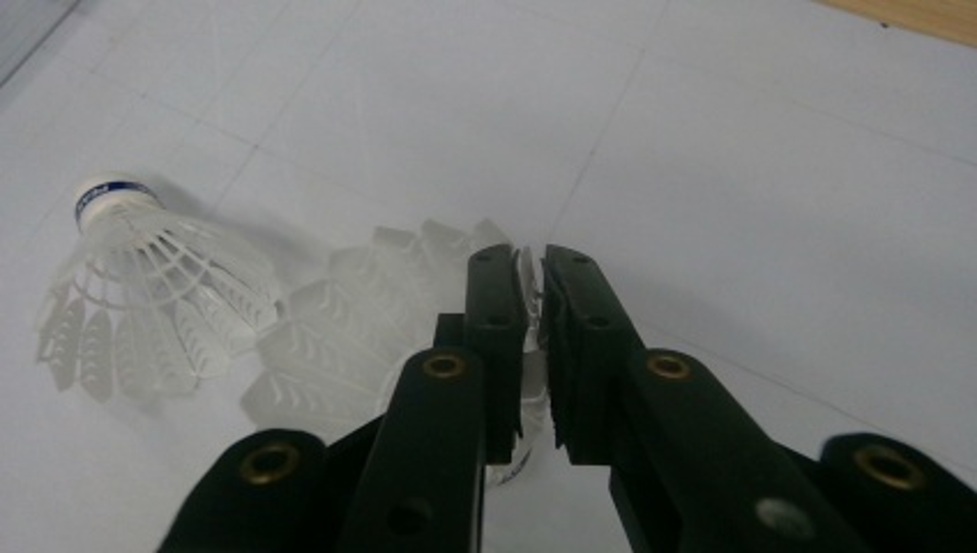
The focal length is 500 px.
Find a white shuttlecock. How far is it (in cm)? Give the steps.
Location: (164, 289)
Edges: (58, 271), (257, 331)
Span in pixels = sqrt((257 - 58)^2 + (331 - 271)^2) = 208 px
Physical span ≈ 7.0 cm
Depth = focal length * physical span / span in pixels = 500 * 7.0 / 208 = 16.8 cm
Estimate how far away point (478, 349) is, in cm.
7.9
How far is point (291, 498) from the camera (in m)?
0.05
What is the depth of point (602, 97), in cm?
19.2
